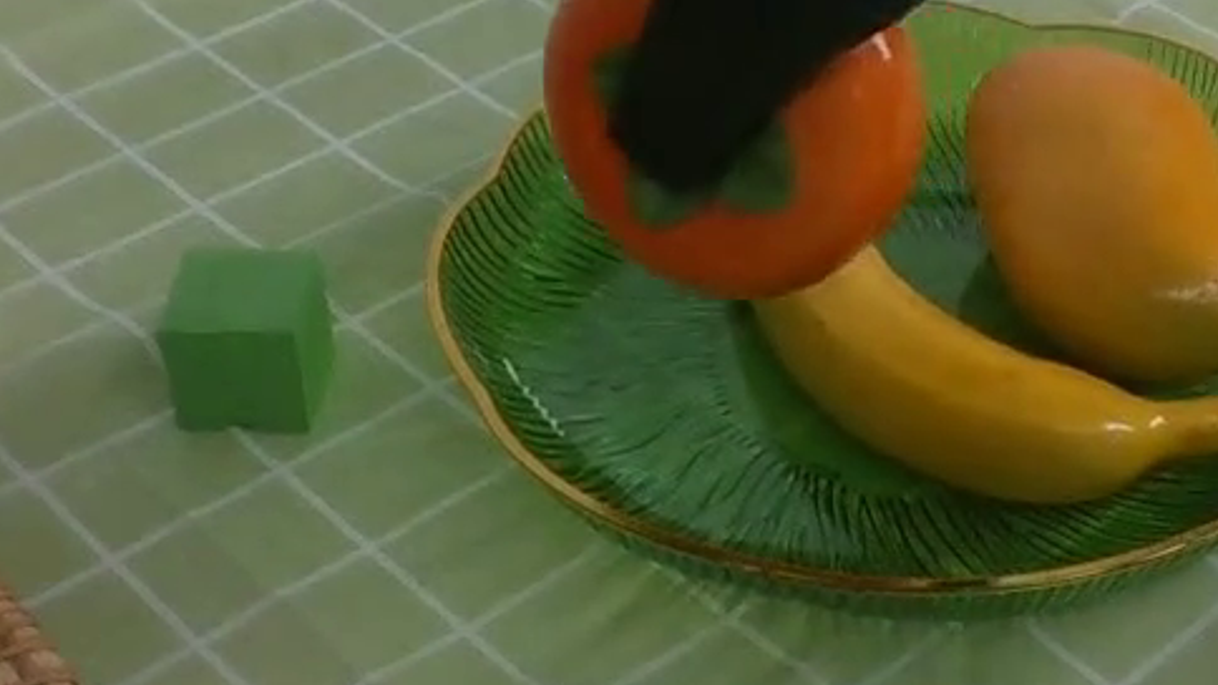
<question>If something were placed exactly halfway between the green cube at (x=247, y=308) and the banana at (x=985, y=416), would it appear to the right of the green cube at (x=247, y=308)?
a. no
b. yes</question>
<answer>b</answer>
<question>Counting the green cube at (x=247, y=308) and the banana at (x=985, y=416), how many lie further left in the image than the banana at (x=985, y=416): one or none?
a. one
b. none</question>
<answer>a</answer>
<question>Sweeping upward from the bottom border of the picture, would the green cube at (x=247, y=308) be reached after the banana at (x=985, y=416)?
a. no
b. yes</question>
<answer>b</answer>
